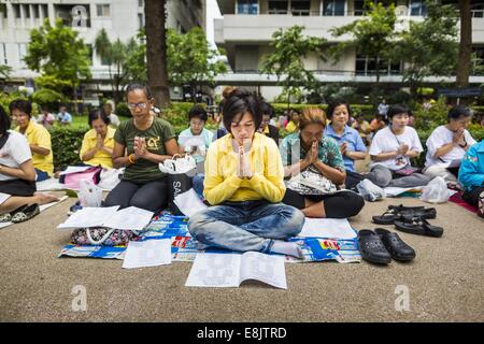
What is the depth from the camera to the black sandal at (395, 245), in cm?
300.6
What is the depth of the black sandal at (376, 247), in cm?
299.2
